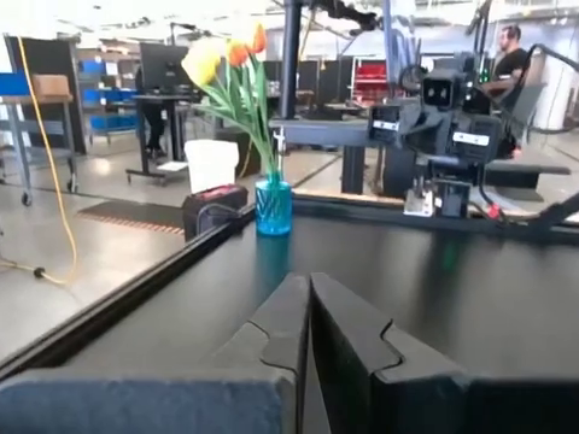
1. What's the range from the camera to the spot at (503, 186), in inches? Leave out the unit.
40.1
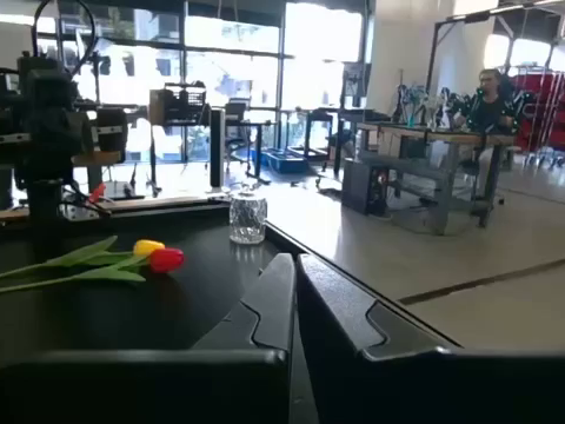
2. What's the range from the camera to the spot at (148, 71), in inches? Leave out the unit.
175.5
